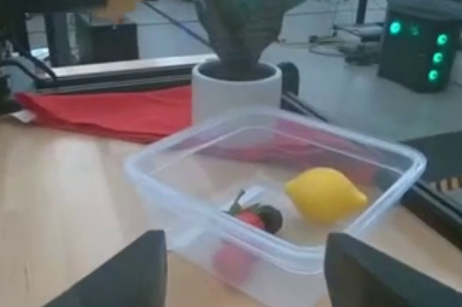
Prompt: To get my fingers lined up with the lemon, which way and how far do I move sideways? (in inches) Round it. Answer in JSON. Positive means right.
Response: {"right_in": 3}

